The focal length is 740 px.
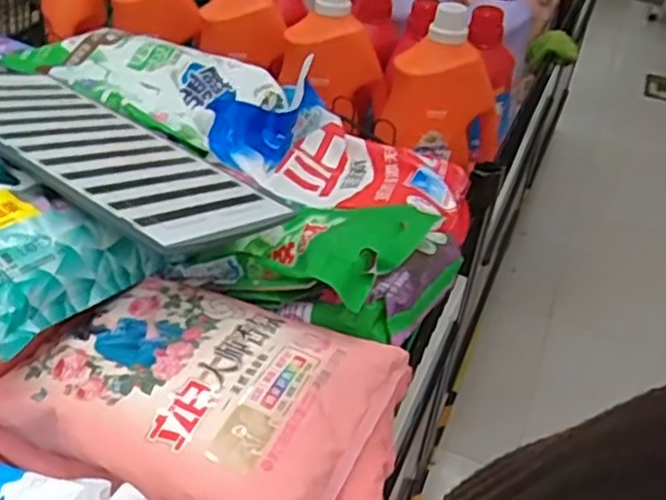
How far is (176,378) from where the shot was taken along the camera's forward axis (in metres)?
0.612

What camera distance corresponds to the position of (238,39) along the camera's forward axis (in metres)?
1.294

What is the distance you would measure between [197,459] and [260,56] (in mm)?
923

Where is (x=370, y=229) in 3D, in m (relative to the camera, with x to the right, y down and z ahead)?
(0.039, -0.022, 0.776)

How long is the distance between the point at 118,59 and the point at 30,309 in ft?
1.603

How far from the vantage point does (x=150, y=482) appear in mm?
559

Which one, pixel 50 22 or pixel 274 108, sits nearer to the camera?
pixel 274 108

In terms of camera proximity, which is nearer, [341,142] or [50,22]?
[341,142]

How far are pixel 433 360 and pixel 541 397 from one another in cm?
116.6

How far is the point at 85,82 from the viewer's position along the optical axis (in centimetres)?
94.0

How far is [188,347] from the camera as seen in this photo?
64.8 centimetres

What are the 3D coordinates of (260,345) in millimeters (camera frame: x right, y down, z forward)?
(-66, 87, 669)

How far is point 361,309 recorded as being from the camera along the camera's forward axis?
2.321 ft

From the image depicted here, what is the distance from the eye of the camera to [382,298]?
0.733m

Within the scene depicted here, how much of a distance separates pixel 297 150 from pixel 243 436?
0.530m

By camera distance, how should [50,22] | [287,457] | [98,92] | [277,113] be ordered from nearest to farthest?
[287,457] → [98,92] → [277,113] → [50,22]

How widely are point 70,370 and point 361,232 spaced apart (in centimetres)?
31.8

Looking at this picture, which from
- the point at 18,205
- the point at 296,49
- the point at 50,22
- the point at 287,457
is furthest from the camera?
the point at 50,22

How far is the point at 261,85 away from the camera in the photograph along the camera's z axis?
1.062 m

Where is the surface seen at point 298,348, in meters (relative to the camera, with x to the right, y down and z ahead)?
(-0.032, 0.090, 0.676)

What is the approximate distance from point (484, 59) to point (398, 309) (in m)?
0.565

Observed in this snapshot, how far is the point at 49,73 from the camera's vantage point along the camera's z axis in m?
0.940

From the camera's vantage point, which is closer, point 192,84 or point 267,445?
point 267,445
